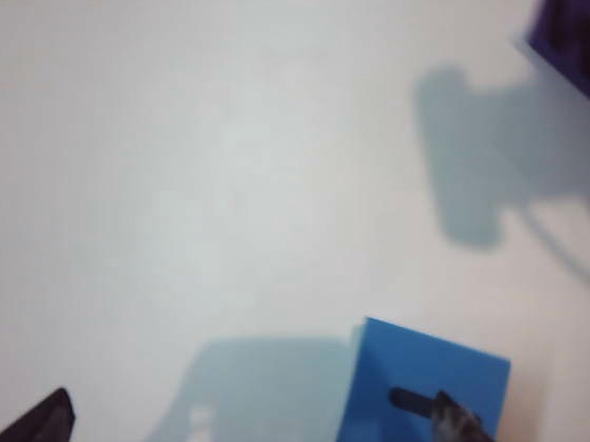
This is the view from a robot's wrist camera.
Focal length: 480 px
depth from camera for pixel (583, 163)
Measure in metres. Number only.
0.214
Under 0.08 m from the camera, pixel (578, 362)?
No
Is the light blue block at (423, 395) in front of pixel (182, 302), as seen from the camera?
Yes
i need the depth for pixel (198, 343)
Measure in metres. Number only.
0.238
